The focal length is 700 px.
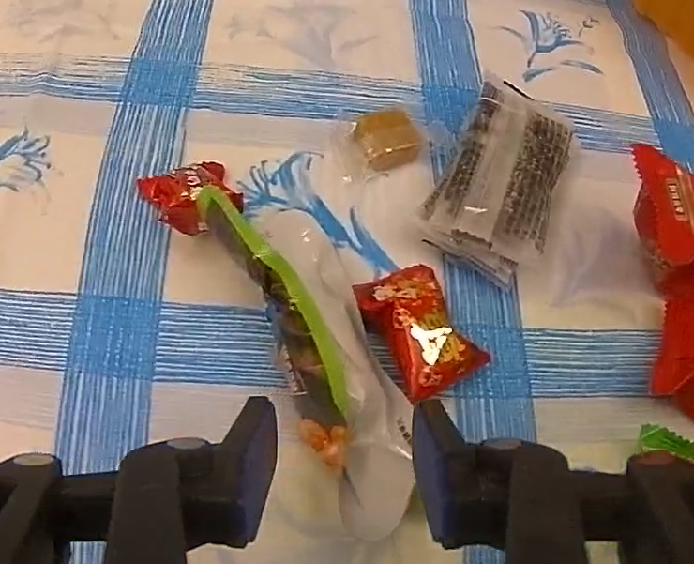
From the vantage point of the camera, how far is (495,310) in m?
0.236

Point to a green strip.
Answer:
(299, 326)

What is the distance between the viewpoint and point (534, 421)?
0.217m

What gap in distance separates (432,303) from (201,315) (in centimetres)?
7.2

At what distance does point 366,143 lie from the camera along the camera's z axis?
0.830ft

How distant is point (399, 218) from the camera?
249 mm

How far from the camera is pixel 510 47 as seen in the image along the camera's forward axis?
30.8cm

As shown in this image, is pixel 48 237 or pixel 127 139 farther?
pixel 127 139

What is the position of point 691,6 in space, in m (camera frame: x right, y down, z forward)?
(0.175, -0.138, 0.304)

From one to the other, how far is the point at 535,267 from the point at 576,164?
0.060 metres

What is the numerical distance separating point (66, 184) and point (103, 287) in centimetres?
4.5

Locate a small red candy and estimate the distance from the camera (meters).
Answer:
[421,343], 0.205 meters

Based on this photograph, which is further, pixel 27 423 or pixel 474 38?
pixel 474 38

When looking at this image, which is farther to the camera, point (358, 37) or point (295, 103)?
point (358, 37)

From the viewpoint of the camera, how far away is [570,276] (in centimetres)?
24.9

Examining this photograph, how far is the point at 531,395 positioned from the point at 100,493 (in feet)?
0.525

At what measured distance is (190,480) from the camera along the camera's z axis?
0.319 feet

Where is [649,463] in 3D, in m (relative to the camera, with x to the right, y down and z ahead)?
(0.045, 0.027, 0.095)

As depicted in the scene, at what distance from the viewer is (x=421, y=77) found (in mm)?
288
